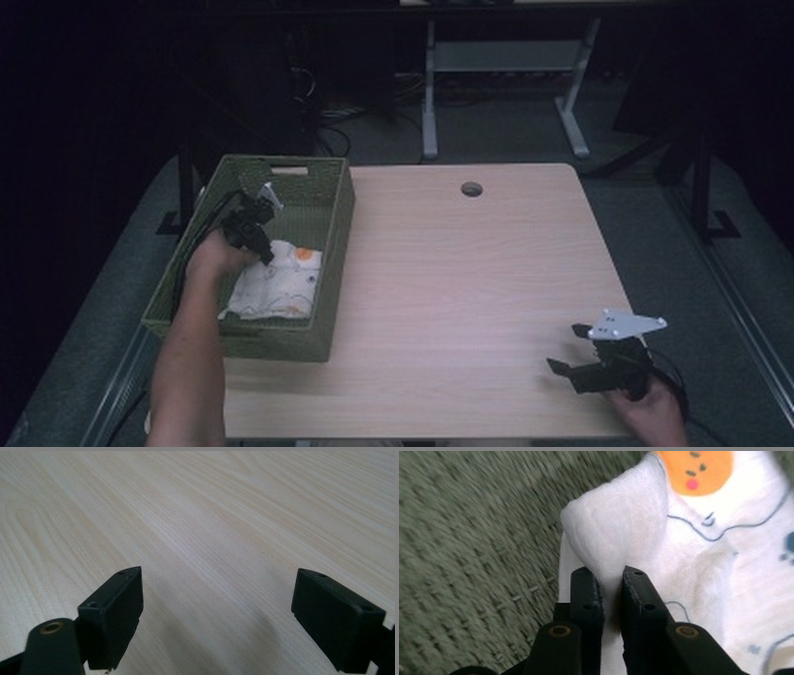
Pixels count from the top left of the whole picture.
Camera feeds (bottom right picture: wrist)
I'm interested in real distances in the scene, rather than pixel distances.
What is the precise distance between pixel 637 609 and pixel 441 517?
0.117 metres

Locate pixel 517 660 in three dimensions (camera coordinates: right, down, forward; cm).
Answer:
(-4.4, 5.5, 14.7)

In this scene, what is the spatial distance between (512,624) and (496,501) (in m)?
0.066

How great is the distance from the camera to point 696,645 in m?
0.067

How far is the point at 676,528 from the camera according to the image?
0.397ft

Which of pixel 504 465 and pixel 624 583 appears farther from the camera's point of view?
pixel 504 465

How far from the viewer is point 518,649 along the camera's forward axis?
0.479 feet

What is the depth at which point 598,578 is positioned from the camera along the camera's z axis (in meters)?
0.096

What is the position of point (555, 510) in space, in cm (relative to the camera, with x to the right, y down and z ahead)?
(-2.1, -2.7, 13.8)

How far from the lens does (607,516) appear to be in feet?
0.309

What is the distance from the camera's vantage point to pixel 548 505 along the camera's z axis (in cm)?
13.8

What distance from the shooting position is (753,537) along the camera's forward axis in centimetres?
12.7

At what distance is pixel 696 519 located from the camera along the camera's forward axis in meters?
0.121

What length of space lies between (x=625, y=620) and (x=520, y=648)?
0.082 metres

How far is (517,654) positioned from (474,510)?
82 millimetres

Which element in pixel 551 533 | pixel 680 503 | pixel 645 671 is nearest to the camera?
pixel 645 671

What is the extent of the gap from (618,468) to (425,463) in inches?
3.85

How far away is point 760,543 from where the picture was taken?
0.418 ft

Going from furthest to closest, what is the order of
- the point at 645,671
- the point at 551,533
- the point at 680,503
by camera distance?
the point at 551,533 → the point at 680,503 → the point at 645,671

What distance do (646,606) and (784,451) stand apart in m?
0.116

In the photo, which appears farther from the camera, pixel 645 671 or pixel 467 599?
pixel 467 599

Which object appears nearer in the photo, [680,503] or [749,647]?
[680,503]

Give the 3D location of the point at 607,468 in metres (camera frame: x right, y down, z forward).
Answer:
(0.005, -0.047, 0.135)
